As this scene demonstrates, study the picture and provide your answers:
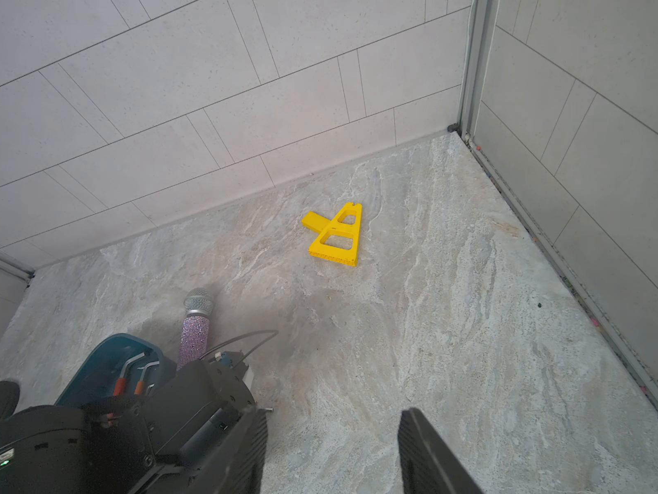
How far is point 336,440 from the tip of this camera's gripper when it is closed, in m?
0.31

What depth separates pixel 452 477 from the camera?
61mm

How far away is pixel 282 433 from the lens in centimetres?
37.1

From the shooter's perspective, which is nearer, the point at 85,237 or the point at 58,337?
the point at 58,337

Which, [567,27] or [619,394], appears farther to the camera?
[567,27]

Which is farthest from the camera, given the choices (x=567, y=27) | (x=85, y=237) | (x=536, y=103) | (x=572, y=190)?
(x=85, y=237)

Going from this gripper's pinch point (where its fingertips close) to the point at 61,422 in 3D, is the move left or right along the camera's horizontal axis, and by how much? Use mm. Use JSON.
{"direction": "left", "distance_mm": 182}

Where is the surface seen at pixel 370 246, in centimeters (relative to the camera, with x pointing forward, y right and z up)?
(50.3, 7.6, -0.2)

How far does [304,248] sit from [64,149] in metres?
0.52

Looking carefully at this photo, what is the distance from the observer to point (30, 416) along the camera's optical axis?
0.576ft

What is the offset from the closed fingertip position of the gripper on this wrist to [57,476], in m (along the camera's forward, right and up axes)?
(0.067, -0.163, -0.072)

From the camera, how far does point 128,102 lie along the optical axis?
20.80 inches

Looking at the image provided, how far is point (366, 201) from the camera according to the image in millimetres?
568

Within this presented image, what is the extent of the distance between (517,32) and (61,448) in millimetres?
675

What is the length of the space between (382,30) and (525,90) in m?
0.25

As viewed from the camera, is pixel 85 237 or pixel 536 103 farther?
pixel 85 237

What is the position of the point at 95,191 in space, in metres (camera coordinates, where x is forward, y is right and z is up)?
(0.646, -0.535, 0.118)

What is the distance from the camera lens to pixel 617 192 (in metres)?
0.33

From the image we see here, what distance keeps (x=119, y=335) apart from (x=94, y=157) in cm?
36.6

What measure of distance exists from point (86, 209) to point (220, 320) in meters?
0.47

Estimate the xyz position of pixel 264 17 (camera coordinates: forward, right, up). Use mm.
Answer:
(462, -103, 343)

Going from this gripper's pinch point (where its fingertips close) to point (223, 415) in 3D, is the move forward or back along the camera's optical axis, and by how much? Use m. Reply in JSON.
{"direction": "forward", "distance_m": 0.118}

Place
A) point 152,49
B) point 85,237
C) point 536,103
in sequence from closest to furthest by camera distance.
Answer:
1. point 536,103
2. point 152,49
3. point 85,237

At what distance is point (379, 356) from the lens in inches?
15.49

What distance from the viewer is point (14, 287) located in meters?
0.76

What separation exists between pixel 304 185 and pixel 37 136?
1.705ft

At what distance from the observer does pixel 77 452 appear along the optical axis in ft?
0.58
